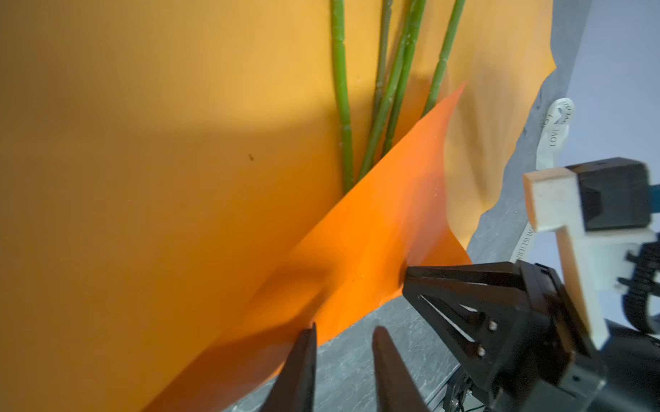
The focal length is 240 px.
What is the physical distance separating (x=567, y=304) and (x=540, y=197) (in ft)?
0.23

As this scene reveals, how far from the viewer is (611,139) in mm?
493

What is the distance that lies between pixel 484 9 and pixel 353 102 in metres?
0.16

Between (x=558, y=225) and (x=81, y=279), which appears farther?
(x=558, y=225)

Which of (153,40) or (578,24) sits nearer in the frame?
(153,40)

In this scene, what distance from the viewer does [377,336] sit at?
8.5 cm

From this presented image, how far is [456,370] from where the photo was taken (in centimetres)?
37.6

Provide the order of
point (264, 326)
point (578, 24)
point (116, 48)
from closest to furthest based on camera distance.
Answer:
point (116, 48) → point (264, 326) → point (578, 24)

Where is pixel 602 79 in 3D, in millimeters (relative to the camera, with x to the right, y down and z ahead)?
(587, -254, 494)

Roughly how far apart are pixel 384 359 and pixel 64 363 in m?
0.10

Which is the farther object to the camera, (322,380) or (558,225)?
(322,380)

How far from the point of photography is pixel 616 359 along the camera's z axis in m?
0.12

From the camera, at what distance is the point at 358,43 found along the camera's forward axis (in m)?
0.12

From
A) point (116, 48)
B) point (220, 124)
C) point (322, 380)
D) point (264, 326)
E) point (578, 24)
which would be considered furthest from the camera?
point (578, 24)

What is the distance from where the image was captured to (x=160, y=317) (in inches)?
3.64

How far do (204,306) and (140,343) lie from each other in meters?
0.02

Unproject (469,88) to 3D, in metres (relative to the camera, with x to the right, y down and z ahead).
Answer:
(0.117, -0.093, 0.198)

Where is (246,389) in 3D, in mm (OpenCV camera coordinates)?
(-40, 83, 118)

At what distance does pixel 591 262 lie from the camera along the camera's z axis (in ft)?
0.39

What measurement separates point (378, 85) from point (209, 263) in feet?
0.39

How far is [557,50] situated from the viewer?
0.38 m

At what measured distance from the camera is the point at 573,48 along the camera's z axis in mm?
453

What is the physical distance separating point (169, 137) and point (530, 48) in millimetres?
392
